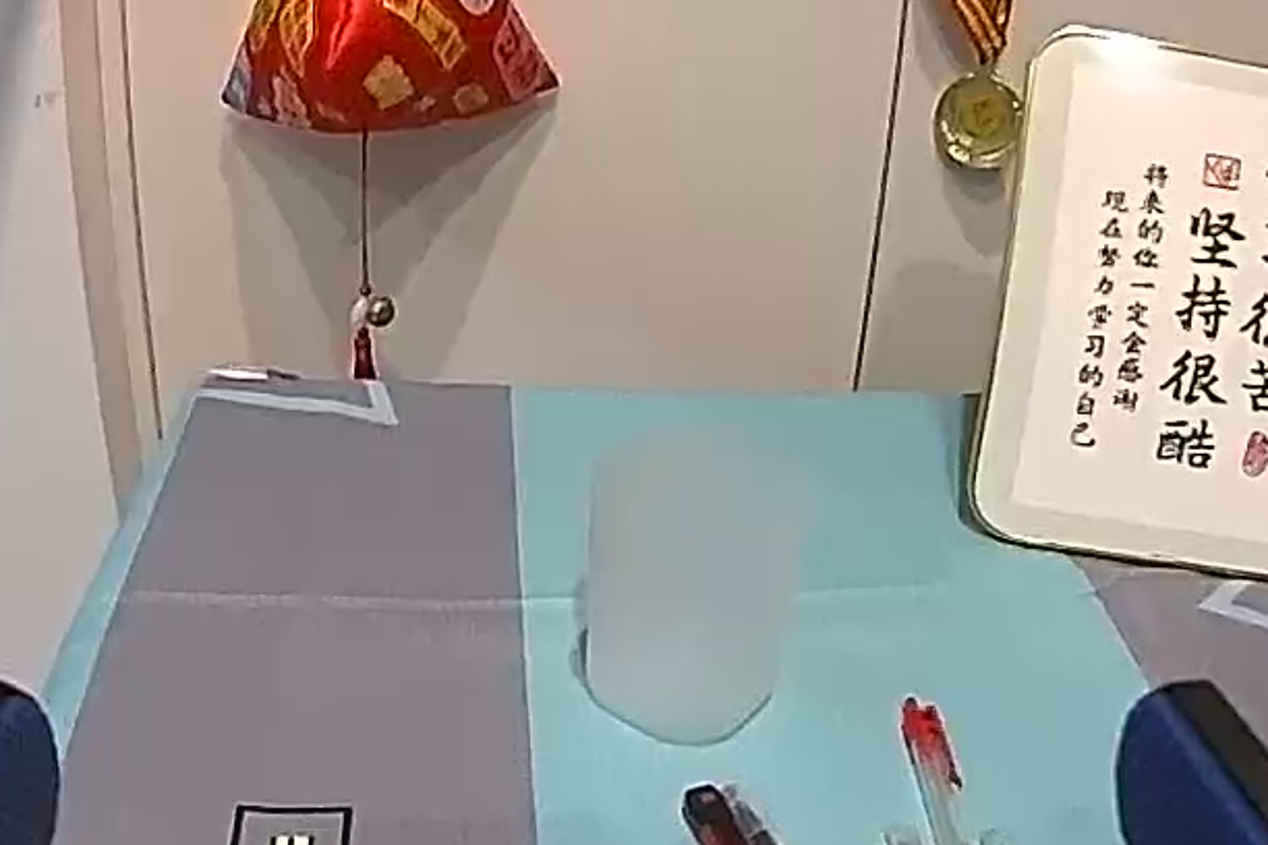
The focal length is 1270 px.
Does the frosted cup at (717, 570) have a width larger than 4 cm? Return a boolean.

true

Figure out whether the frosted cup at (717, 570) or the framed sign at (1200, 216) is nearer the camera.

The frosted cup sits closer.

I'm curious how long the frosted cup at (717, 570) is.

Somewhere around 11.1 cm.

